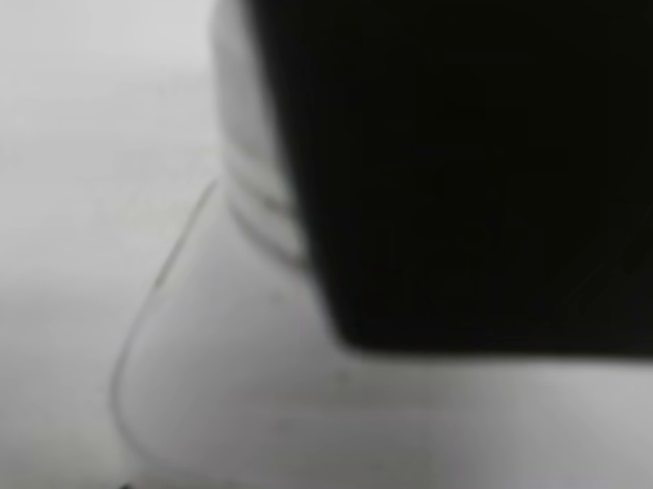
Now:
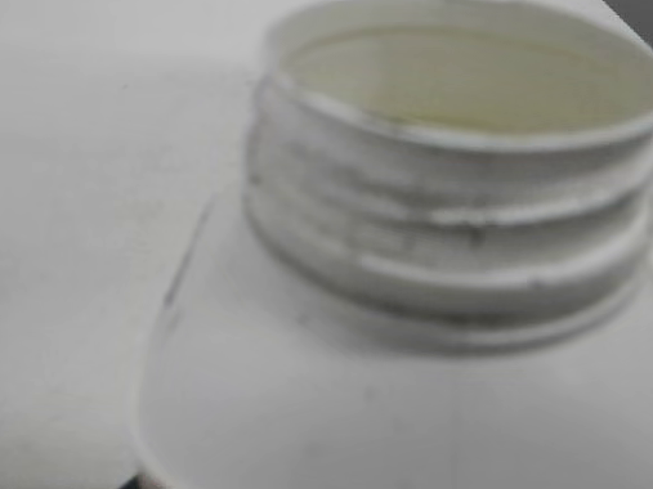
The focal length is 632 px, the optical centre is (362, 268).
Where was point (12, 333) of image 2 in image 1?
[58, 333]
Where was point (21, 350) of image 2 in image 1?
[67, 349]
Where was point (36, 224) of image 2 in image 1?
[79, 226]
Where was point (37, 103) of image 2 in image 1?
[78, 107]
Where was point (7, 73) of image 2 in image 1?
[47, 79]
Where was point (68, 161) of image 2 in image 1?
[109, 164]
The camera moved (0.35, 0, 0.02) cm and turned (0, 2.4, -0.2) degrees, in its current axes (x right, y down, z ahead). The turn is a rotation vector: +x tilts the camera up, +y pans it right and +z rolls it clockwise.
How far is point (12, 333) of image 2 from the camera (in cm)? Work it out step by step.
Same point in image 1: (58, 333)
Lens distortion: small
Corrected for the turn = (58, 333) rotated by (0, -2.4, 0.2) degrees = (24, 333)
Disparity in x = 24 − 12 = 12 px
Pixels from centre = 24 − 362 = -338 px
Depth = (focal length × move right − pixels from centre × move ahead) ÷ disparity = (632 × 0.35 − (-338) × 0.02) ÷ 12 = (221.2 − (-6.76)) ÷ 12 = 227.96 ÷ 12 = 19.0 cm
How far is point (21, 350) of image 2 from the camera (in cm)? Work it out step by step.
Same point in image 1: (67, 349)
Lens distortion: small
Corrected for the turn = (67, 349) rotated by (0, -2.4, 0.2) degrees = (34, 350)
Disparity in x = 34 − 21 = 13 px
Pixels from centre = 34 − 362 = -328 px
Depth = (focal length × move right − pixels from centre × move ahead) ÷ disparity = (632 × 0.35 − (-328) × 0.02) ÷ 13 = (221.2 − (-6.56)) ÷ 13 = 227.76 ÷ 13 = 17.5 cm
